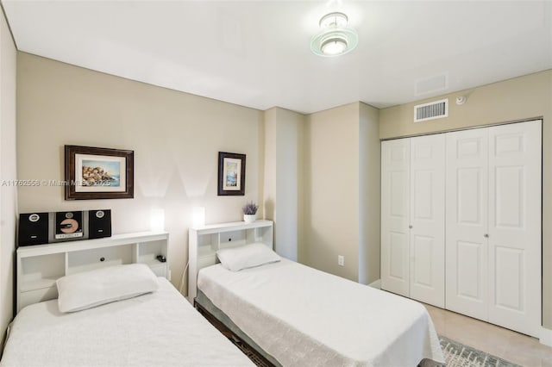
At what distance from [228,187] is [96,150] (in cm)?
141

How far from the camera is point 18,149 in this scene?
206cm

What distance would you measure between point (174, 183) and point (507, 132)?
11.2 feet

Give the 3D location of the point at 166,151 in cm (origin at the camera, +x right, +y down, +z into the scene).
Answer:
(-116, -34, 284)

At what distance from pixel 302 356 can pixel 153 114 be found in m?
2.53

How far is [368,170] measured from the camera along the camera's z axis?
3426 mm

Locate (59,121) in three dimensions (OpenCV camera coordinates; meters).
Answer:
(-1.81, -0.52, 2.24)

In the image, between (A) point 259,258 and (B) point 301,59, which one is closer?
(B) point 301,59

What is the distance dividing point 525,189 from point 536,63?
1.12 m

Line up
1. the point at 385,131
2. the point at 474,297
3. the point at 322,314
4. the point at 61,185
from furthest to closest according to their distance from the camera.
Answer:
the point at 385,131
the point at 474,297
the point at 61,185
the point at 322,314

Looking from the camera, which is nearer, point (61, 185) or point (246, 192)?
point (61, 185)

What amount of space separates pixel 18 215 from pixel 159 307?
1.31 metres

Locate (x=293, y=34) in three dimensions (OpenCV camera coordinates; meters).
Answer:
(0.12, -1.02, 1.83)

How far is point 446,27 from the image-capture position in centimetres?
175

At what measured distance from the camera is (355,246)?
328cm

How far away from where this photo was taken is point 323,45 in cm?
175

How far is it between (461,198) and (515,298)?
105 centimetres

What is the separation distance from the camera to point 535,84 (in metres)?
2.44

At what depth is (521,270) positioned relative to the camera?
2.56 metres

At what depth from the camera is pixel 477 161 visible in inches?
111

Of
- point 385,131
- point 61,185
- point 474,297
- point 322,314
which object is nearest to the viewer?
point 322,314

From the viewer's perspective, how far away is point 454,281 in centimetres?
297

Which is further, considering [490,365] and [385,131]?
[385,131]
